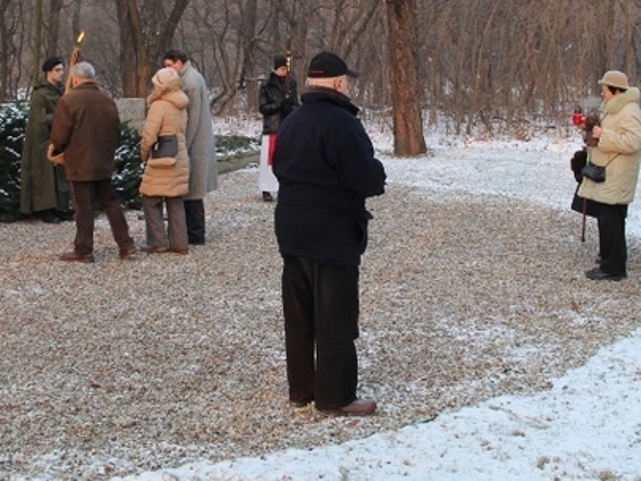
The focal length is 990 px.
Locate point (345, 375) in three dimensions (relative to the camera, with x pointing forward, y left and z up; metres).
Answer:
(4.80, -0.12, -0.65)

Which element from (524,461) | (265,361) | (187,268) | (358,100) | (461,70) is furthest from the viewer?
(358,100)

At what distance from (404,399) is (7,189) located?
6.50 meters

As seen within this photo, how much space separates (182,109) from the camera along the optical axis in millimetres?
8465

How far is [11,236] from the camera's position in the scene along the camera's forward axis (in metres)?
9.50

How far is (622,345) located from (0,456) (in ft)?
12.0

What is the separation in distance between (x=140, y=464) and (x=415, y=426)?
1306mm

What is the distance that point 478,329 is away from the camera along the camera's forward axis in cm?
645

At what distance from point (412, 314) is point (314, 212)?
2.39 metres

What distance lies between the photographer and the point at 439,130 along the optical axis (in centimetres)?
2223

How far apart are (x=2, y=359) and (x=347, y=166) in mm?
2519

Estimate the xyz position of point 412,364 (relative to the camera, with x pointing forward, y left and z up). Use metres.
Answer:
(5.71, -0.52, -0.71)

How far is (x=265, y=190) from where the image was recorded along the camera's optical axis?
11602mm

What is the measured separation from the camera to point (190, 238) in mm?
9252

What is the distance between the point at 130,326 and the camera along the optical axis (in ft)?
21.2

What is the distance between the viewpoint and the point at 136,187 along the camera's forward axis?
35.5 feet

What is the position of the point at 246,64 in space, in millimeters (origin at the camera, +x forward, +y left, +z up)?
(27812, 2102, 4984)

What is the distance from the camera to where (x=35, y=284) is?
7.61m

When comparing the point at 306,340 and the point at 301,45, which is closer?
the point at 306,340

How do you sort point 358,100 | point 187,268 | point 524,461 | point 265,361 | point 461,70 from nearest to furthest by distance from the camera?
point 524,461
point 265,361
point 187,268
point 461,70
point 358,100

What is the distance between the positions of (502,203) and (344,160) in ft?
24.9

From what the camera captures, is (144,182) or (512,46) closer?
(144,182)

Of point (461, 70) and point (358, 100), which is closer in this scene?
point (461, 70)
